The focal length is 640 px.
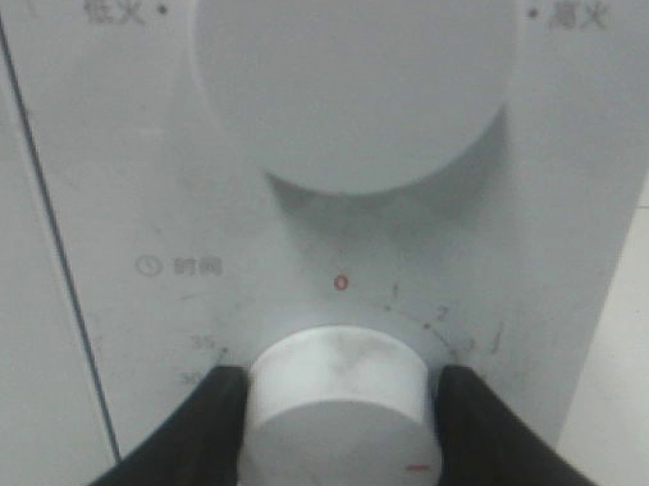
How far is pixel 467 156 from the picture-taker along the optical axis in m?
0.10

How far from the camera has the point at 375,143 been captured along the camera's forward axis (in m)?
0.08

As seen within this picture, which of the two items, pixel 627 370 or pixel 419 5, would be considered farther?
pixel 627 370

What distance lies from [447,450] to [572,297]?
1.35 inches

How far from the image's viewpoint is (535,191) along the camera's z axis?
98 millimetres

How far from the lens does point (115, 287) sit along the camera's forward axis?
0.361 ft

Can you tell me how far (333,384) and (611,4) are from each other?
2.69 inches

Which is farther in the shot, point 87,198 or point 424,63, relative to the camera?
point 87,198

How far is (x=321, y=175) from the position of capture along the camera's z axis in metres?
0.08

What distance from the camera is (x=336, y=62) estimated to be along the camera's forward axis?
7.2 centimetres

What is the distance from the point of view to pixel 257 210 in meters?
0.10

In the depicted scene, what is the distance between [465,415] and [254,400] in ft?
0.12

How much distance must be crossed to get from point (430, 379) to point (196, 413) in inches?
1.84

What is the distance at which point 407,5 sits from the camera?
0.07 meters

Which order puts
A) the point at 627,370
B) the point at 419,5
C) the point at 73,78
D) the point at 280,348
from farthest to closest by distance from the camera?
the point at 627,370
the point at 280,348
the point at 73,78
the point at 419,5

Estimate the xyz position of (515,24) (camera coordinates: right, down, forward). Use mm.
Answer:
(21, -24, 71)

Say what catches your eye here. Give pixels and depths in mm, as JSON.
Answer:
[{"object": "timer knob", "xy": [338, 453], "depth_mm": 108}]

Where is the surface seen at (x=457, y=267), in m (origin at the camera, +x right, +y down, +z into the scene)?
(0.022, 0.004, 0.106)
